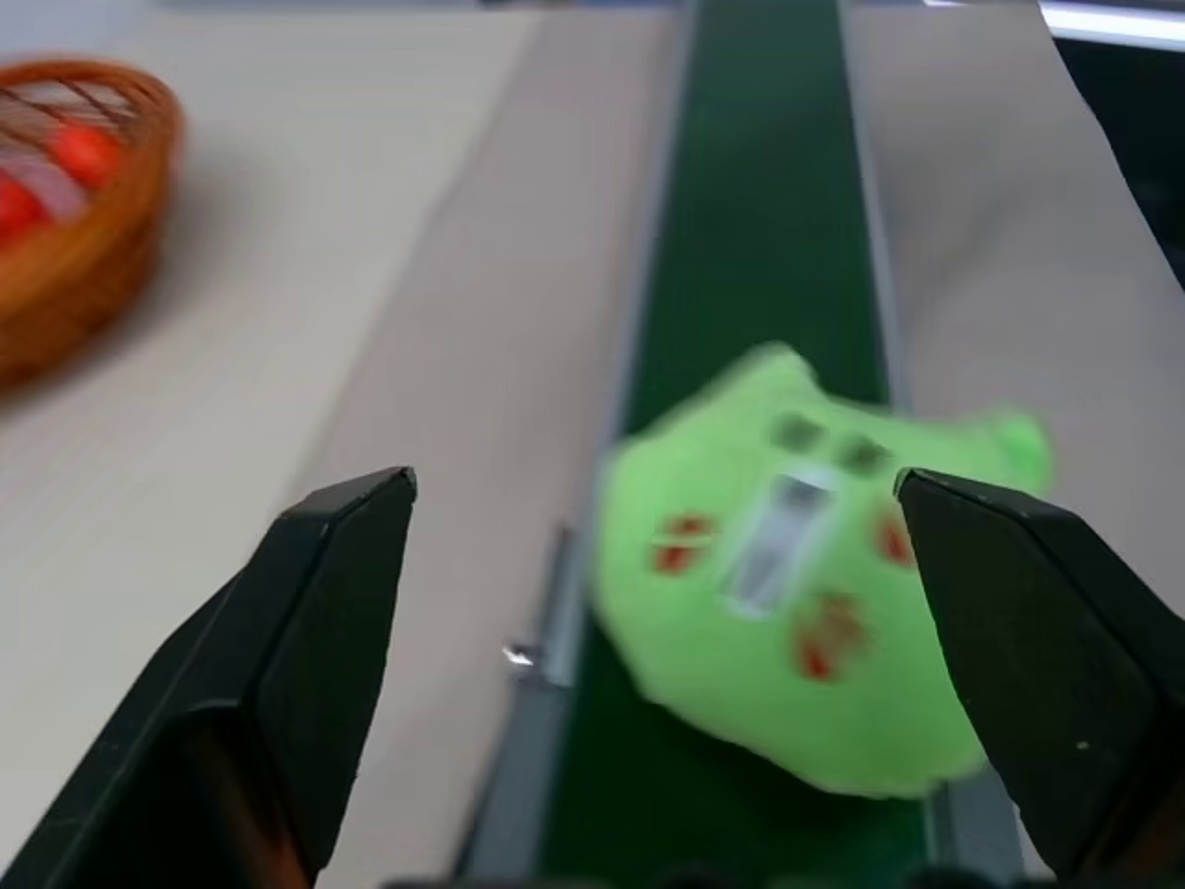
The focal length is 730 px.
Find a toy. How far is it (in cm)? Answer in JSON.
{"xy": [806, 612], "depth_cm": 13.6}
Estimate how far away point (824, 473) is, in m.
0.147
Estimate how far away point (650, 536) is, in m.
0.162
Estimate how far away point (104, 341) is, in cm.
36.3
